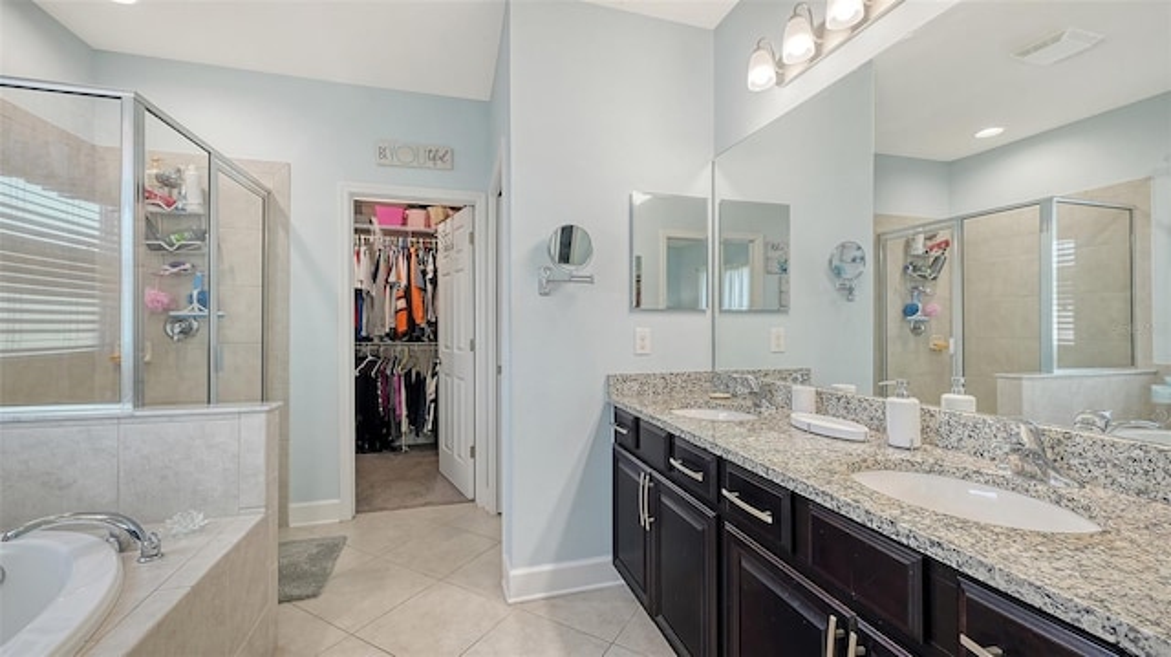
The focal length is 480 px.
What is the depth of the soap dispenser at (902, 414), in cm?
127.5
